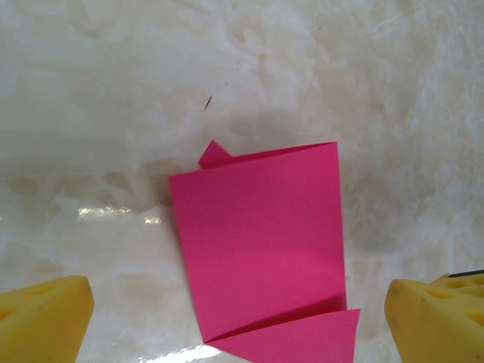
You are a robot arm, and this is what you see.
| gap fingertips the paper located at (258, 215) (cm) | 6.8 |
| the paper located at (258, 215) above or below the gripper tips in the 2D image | above |
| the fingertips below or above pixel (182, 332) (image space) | above |
